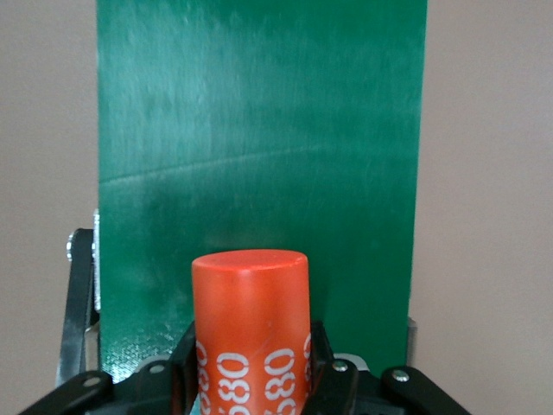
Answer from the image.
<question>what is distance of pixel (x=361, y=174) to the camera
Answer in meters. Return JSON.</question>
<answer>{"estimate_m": 0.158}</answer>
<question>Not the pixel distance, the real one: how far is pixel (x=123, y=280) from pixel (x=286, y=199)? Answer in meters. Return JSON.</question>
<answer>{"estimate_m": 0.084}</answer>
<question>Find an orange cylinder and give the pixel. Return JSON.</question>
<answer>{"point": [251, 332]}</answer>
